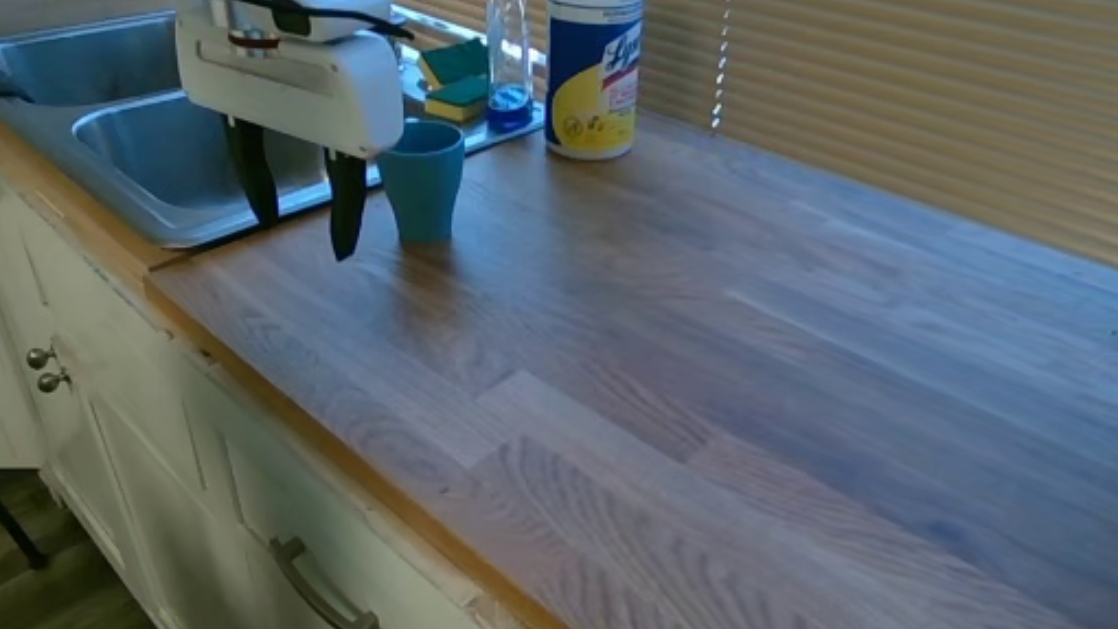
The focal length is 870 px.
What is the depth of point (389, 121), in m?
0.57
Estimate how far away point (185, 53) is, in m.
0.64
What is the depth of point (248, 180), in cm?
67.6
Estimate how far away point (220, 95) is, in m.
0.64
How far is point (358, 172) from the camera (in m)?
0.62
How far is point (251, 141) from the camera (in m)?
0.66
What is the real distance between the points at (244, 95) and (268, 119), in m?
0.03
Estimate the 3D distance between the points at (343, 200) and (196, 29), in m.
0.16
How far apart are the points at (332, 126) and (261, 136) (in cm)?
11.4
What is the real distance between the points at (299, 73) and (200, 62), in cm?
10.5
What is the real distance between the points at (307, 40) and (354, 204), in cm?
13.1
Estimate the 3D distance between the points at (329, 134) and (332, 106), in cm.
2.2
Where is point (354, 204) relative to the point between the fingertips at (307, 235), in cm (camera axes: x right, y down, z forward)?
4.5, -2.0, -4.6
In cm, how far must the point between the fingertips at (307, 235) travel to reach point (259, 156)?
7.0
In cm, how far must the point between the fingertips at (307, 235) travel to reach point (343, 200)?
7.5
